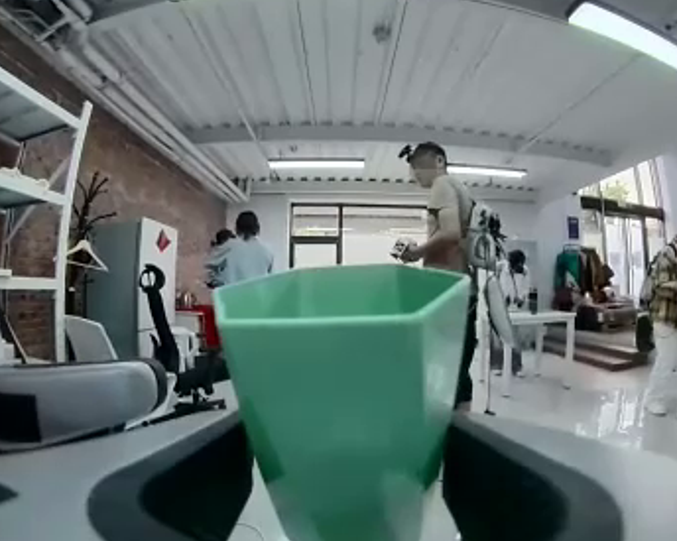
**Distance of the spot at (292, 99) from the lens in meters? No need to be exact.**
2.8 meters

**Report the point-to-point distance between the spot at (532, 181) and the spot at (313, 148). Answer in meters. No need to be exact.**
3.6 meters

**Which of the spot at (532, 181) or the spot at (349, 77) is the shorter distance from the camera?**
the spot at (349, 77)

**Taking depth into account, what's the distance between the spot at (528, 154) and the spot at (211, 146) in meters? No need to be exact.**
4.1 meters

